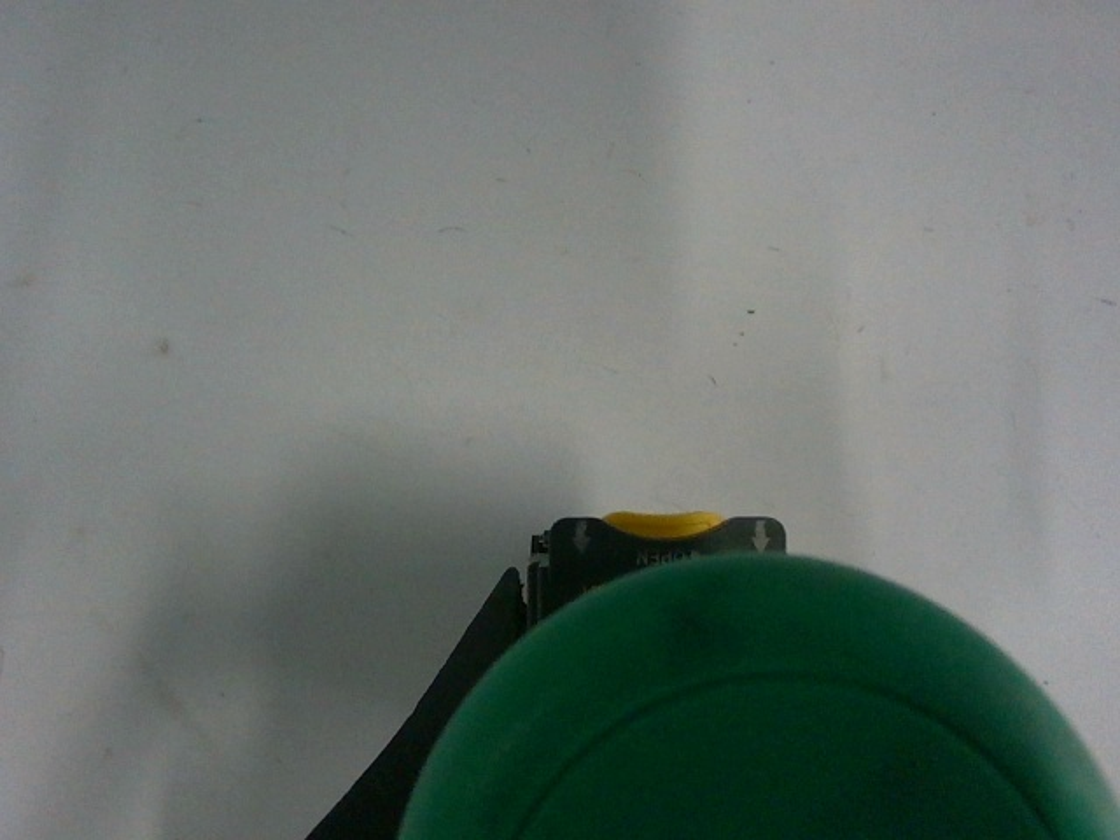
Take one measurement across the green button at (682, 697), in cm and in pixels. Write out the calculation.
Real size ≈ 5.1 cm
Opposite edges: (466, 697), (1047, 697)
Apparent size = 1047 - 466 = 581 px
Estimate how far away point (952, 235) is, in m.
0.13
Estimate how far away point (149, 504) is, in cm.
11.0
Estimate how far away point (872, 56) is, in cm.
13.2
